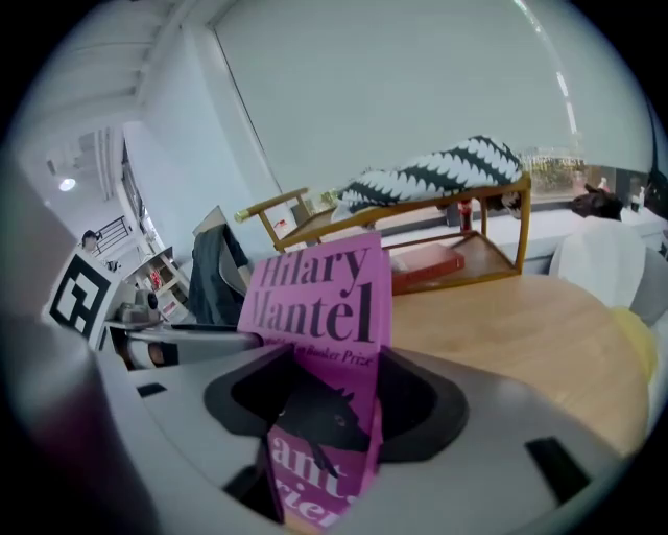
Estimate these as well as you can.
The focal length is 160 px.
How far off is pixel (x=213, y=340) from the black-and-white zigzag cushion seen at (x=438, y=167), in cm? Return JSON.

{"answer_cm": 35}

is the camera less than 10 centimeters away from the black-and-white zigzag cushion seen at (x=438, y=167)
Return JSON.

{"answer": false}

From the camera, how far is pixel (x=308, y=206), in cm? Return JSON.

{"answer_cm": 102}

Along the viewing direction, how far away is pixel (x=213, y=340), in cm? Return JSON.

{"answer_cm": 9}

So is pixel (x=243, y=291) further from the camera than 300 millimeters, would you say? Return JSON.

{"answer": true}

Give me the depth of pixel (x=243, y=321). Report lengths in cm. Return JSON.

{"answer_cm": 13}

